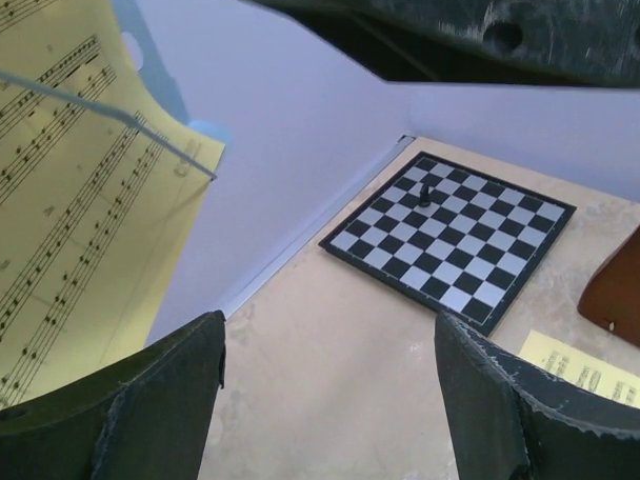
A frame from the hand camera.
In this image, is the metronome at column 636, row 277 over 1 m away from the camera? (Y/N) N
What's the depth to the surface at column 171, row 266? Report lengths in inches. around 8.7 in
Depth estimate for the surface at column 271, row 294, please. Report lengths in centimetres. around 74.2 cm
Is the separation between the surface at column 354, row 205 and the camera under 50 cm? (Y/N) N
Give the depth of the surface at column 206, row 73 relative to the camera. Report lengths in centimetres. around 58.1 cm
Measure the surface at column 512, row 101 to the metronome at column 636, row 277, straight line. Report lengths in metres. around 0.425 m
